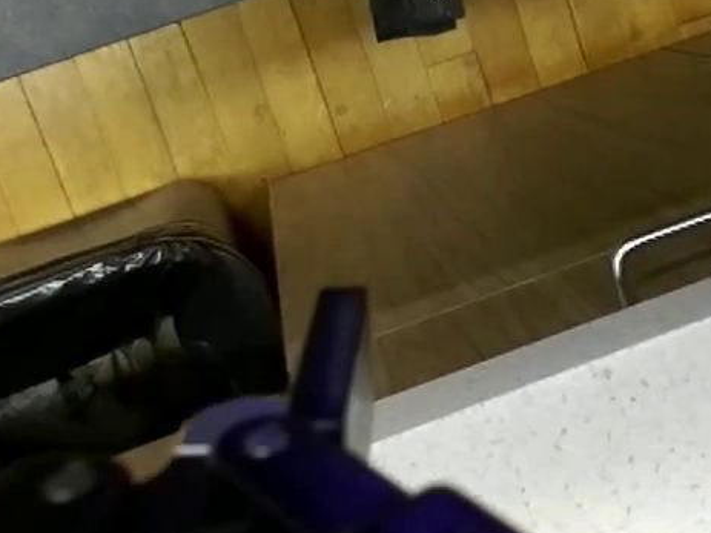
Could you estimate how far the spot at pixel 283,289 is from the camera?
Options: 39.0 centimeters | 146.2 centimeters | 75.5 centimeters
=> 75.5 centimeters
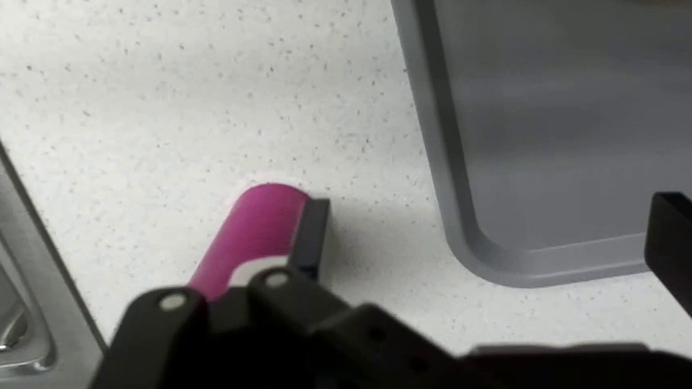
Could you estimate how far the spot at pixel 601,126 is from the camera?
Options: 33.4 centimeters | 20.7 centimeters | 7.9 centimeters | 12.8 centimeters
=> 33.4 centimeters
